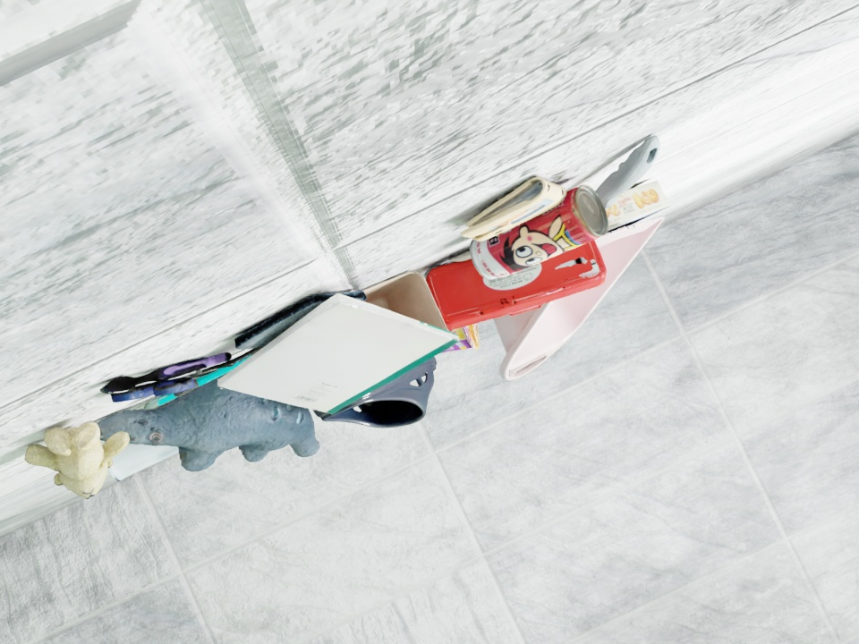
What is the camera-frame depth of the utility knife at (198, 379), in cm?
94.0
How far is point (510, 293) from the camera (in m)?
0.91
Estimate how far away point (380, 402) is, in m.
1.04
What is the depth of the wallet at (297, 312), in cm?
80.1
